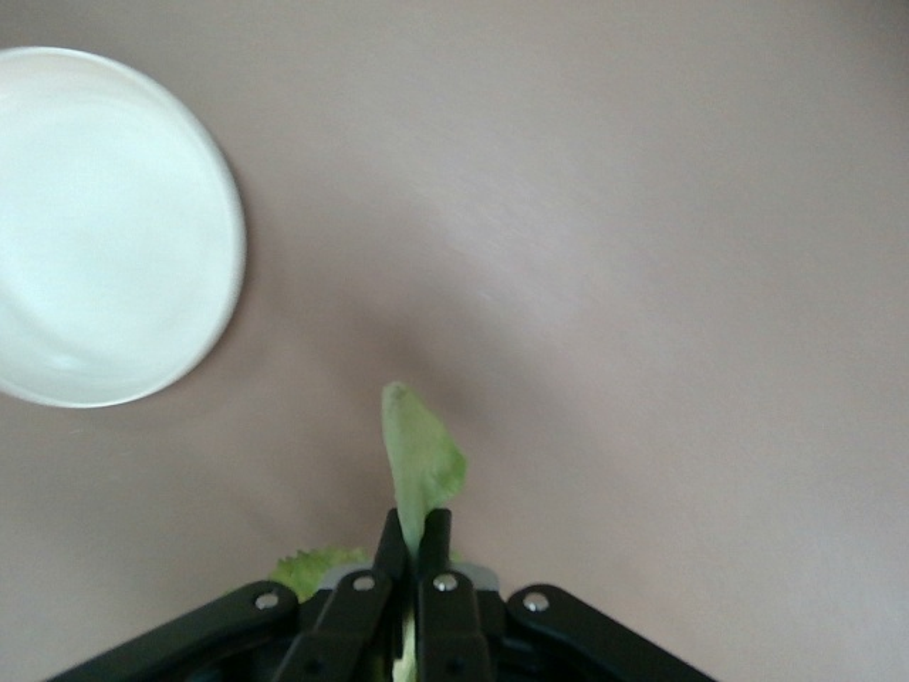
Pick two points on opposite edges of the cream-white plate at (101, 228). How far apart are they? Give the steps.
Physical size: about 18.8 cm
Edges: (123, 66), (123, 402)
Apparent size = 402 - 66 = 336 px
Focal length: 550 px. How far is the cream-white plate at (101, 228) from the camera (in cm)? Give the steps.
Distance = focal length * physical size / apparent size = 550 * 18.8 / 336 = 30.8 cm
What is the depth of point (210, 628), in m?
0.10
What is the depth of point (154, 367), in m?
0.33
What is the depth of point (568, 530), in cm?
35.7
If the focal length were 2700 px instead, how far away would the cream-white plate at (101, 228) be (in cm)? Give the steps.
Distance = focal length * physical size / apparent size = 2700 * 18.8 / 336 = 151.1 cm
